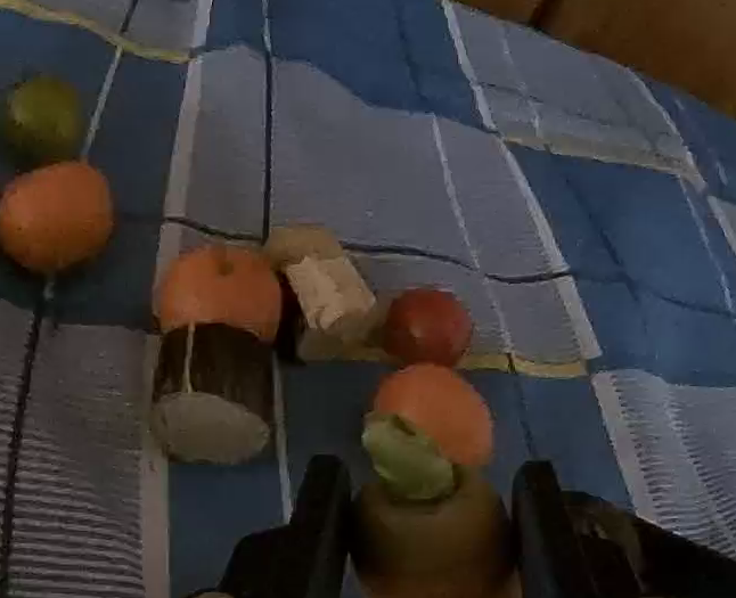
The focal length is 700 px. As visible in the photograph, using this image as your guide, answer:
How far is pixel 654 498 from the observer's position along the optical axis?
0.244 metres

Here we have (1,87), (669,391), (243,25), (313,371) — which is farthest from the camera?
(243,25)

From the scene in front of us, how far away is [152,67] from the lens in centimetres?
30.3

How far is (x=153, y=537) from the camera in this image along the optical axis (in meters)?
0.174

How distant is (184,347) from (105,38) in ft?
0.628

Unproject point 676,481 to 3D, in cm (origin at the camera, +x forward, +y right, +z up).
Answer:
(25.4, 12.2, -7.4)

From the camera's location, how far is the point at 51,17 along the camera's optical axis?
285 mm

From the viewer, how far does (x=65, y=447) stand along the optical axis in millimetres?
179

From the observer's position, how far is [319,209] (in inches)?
10.90

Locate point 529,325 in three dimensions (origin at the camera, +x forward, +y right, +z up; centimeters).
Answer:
(28.3, 6.6, -1.1)

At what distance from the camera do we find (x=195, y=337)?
18.9 centimetres

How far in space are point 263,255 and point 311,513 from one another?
0.149 meters

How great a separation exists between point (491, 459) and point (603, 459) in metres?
0.049

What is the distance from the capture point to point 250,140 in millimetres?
286

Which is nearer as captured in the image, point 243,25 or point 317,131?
point 317,131

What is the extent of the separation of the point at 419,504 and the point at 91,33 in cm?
28.0

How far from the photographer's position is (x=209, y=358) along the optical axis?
0.608 feet

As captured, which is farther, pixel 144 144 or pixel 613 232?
pixel 613 232

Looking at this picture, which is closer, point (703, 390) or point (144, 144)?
point (144, 144)

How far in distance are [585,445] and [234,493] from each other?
13.3cm

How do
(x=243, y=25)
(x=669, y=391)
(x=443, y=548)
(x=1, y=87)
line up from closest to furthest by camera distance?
(x=443, y=548), (x=1, y=87), (x=669, y=391), (x=243, y=25)

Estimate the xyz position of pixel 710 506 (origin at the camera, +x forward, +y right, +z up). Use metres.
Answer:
(0.251, 0.137, -0.085)

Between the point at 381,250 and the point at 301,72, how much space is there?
0.101 metres
